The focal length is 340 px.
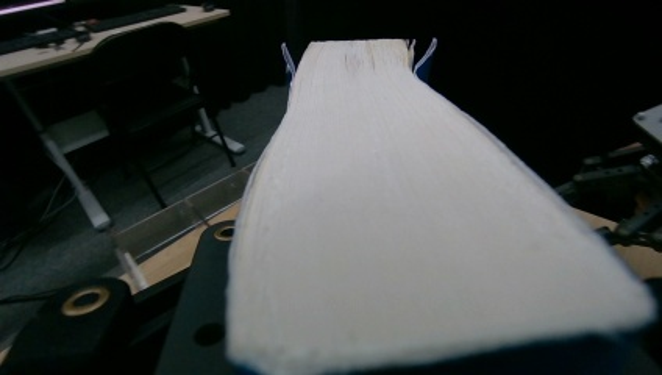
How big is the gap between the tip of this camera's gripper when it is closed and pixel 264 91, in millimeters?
2687

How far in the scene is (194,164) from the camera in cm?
189.7

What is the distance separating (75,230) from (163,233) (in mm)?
1549

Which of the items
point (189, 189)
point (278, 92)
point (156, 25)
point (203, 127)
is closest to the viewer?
point (156, 25)

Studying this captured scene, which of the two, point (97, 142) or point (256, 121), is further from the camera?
point (256, 121)

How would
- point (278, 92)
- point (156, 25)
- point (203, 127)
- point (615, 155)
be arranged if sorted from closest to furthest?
1. point (615, 155)
2. point (156, 25)
3. point (203, 127)
4. point (278, 92)

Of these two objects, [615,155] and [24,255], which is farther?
[24,255]

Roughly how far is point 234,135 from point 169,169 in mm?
445

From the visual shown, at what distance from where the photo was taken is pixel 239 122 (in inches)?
88.18

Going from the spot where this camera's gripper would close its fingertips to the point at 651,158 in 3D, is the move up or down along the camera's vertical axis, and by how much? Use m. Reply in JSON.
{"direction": "up", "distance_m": 0.033}

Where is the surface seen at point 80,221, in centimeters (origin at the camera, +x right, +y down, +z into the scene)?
(-119.3, 16.4, 160.6)

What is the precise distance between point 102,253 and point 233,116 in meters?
1.233

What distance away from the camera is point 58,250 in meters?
1.453

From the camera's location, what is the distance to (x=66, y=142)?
63.87 inches

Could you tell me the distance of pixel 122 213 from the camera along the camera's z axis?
1.622m

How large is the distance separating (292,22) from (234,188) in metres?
1.186

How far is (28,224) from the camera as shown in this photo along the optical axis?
1427 millimetres

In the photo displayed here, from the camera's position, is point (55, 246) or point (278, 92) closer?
point (55, 246)

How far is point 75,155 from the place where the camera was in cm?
178.4

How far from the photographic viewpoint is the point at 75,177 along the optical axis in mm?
1667

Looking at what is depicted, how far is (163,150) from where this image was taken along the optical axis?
200.8cm

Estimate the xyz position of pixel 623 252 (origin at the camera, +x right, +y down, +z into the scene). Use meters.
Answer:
(0.366, 0.081, 0.416)

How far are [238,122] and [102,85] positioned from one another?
0.990 metres

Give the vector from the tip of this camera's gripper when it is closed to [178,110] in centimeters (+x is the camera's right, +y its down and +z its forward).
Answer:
(-70.6, -36.1, 144.4)

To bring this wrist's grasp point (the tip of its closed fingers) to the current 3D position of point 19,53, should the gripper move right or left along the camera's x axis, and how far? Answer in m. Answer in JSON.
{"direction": "left", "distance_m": 1.136}

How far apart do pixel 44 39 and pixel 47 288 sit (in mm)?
960

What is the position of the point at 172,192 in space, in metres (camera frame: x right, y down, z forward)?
(-0.794, 0.031, 1.706)
